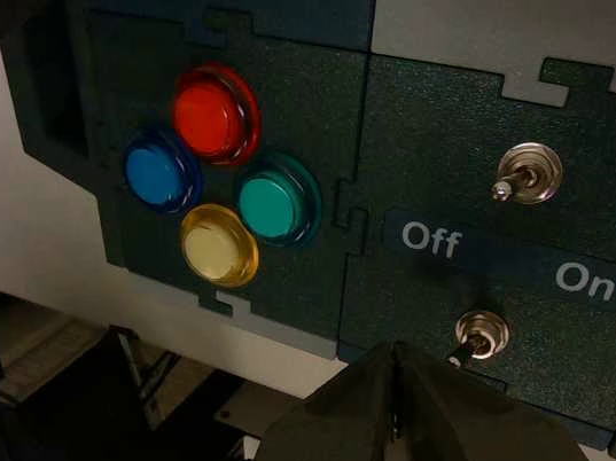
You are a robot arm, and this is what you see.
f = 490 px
**Does the twin toggle at pixel 527,174 span more than 0.3in in width? Return a boolean.**
true

**For the bottom switch at pixel 481,333 to reach the twin toggle at pixel 527,174, which vertical direction in the image does it need to move?**
up

